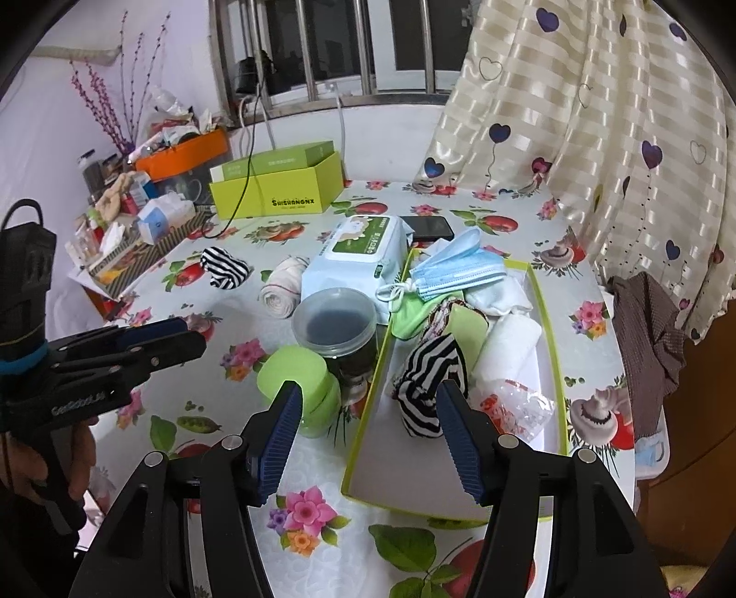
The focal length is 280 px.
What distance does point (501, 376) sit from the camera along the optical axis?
20.6cm

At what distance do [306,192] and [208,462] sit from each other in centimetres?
51.2

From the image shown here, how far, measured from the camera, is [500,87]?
0.33 metres

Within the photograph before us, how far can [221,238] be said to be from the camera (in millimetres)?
496

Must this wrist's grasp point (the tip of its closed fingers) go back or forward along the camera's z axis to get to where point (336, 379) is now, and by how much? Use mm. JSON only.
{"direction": "forward", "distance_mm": 82}

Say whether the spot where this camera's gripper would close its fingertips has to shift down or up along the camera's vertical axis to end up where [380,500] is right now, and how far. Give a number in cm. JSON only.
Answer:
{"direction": "down", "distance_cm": 9.6}

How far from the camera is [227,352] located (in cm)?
28.5

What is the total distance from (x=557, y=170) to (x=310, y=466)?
63.3 cm

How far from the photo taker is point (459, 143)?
47.2 centimetres

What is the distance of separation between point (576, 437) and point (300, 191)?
0.56 meters

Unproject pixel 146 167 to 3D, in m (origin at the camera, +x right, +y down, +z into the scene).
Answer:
(-0.623, -0.409, 0.533)

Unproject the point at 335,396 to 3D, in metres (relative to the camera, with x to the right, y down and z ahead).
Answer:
(-0.024, 0.063, 0.206)

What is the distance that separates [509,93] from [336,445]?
1.874ft

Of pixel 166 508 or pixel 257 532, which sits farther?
pixel 257 532

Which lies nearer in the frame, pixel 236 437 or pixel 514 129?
pixel 236 437

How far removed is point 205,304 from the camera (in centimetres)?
35.0

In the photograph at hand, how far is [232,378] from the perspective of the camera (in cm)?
25.9

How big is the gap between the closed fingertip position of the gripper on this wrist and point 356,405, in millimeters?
111

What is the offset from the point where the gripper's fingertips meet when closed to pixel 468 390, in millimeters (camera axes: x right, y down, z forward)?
(74, 21, 66)

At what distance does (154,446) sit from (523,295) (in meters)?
0.39

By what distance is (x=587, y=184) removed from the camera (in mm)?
418

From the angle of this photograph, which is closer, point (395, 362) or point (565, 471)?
point (565, 471)

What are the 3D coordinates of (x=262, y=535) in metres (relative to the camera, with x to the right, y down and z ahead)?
(-0.077, 0.165, 0.150)

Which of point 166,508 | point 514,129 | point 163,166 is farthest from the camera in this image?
point 163,166

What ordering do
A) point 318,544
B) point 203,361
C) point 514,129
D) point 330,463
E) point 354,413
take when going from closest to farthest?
1. point 318,544
2. point 330,463
3. point 354,413
4. point 203,361
5. point 514,129

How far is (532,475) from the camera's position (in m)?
0.06

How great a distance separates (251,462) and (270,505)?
0.490ft
